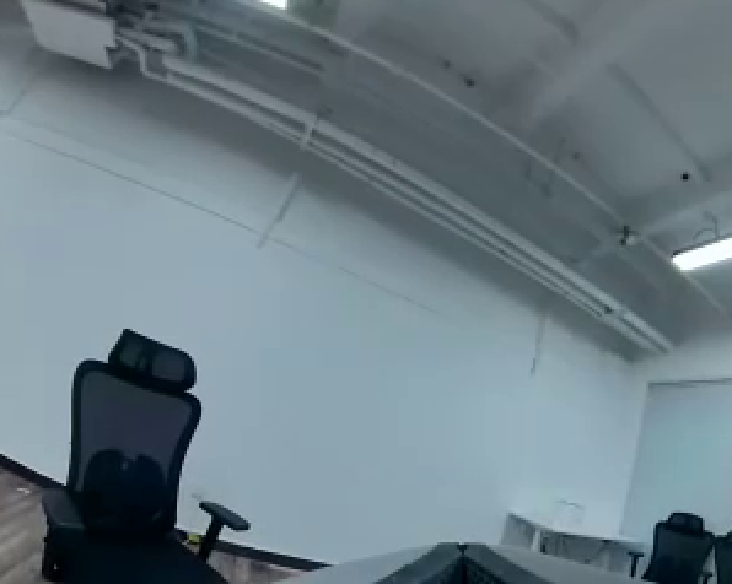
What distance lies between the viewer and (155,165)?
267.9cm

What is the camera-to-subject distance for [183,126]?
281.8cm

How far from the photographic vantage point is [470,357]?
2.86 m

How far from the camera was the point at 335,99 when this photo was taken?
9.683 feet

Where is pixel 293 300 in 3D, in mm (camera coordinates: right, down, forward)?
(-506, 54, 2652)

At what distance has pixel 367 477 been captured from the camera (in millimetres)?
2414

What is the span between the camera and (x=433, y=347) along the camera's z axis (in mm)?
2803

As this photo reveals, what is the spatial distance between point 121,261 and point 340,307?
1.54 metres

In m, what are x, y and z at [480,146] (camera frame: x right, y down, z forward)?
(0.866, -1.203, 2.858)

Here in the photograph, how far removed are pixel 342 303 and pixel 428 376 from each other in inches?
33.33

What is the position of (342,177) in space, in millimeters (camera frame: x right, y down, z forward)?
(-200, -915, 3034)

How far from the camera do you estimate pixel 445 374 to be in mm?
2764

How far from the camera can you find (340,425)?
247.7 cm

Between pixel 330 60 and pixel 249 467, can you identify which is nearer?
pixel 249 467

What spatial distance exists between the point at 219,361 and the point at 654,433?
3776 mm

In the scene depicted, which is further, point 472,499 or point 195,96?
point 195,96

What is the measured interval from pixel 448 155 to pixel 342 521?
2.99 m

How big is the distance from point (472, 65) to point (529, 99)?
0.50 metres

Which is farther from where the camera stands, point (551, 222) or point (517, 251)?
point (551, 222)

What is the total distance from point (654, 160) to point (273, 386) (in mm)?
3405

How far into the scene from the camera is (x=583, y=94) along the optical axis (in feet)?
7.75
